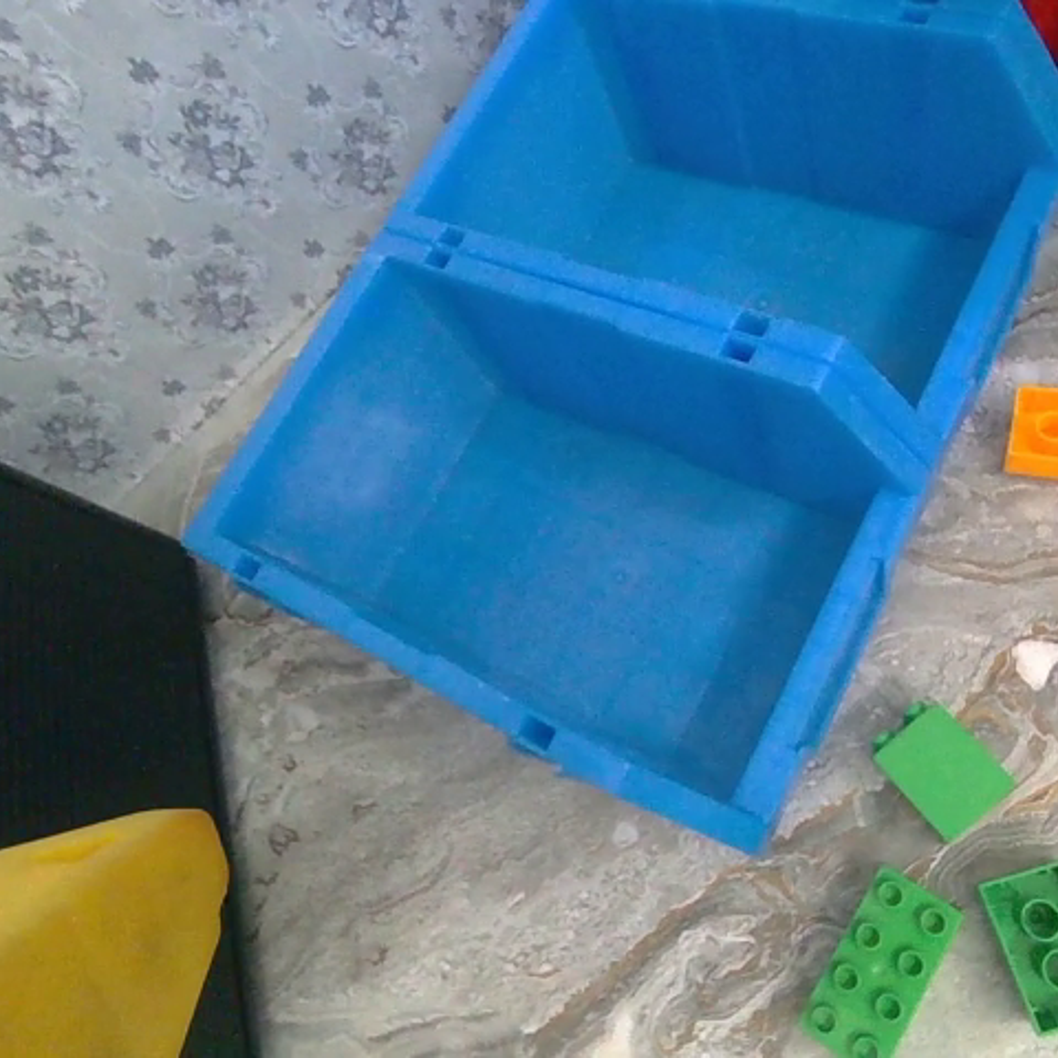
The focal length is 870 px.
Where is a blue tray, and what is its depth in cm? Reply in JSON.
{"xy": [594, 457], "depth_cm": 42.2}
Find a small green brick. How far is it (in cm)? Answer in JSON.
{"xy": [902, 926], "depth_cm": 30.2}
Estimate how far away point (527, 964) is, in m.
0.351
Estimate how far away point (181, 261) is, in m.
0.463
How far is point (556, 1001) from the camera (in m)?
0.343
